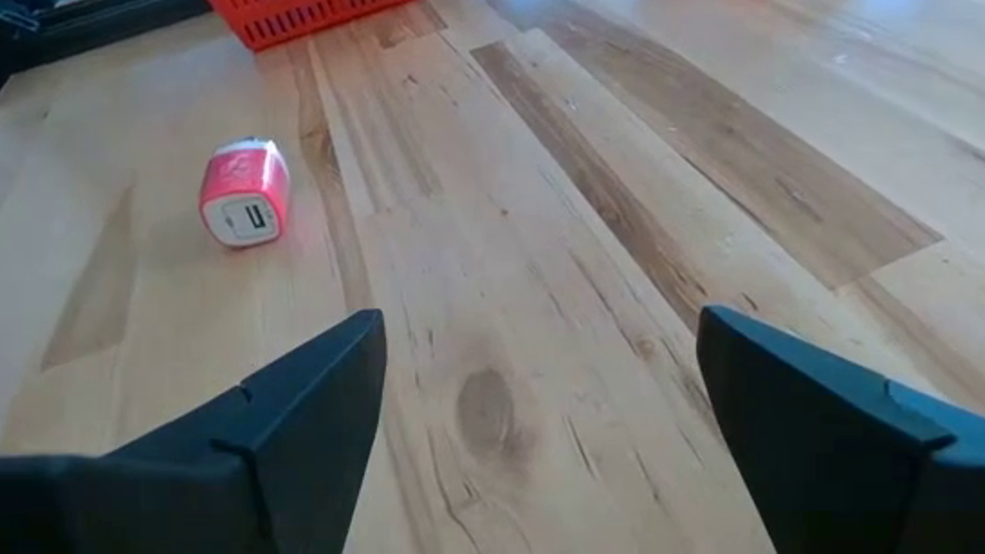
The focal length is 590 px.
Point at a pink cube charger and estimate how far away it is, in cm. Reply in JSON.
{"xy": [244, 192], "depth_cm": 22.6}
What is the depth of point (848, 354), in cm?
16.1
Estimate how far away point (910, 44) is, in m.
0.263
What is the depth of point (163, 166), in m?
0.306
